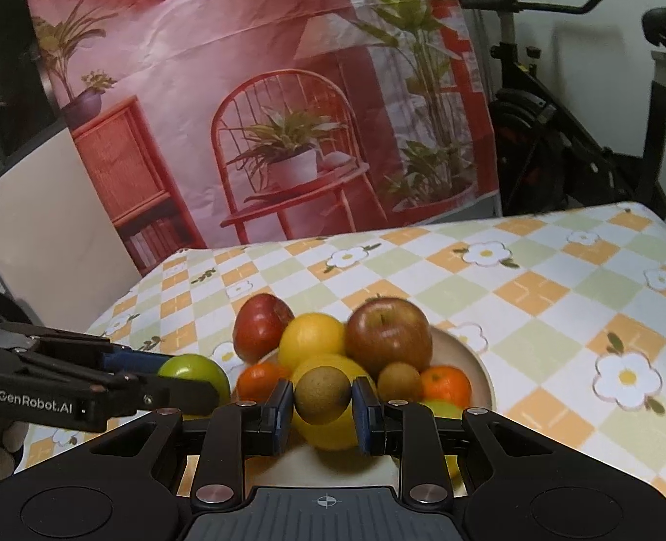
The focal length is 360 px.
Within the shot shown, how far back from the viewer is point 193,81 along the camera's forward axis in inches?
31.48

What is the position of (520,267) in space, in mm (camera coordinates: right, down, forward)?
(191, -6, 336)

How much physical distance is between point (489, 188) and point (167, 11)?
117.4cm

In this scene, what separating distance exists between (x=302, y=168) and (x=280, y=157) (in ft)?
0.227

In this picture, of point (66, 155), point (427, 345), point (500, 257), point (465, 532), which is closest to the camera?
point (465, 532)

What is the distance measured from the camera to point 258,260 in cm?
56.6

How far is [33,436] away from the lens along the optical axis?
1.026 ft

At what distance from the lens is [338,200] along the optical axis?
41.64 inches

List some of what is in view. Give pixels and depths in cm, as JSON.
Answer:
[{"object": "brown kiwi", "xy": [322, 394], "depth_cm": 12.6}, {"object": "red apple", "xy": [388, 339], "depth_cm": 22.6}]

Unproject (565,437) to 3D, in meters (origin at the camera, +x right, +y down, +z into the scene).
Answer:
(0.143, 0.097, 0.170)

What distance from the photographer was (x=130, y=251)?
0.892 m

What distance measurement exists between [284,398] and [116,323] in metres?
0.544

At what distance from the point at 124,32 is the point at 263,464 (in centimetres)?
101.4

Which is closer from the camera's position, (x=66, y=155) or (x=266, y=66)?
(x=266, y=66)

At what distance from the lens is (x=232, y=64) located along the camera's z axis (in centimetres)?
81.7

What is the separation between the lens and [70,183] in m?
1.009

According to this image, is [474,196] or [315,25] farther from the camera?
[474,196]

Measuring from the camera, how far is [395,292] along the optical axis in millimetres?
370
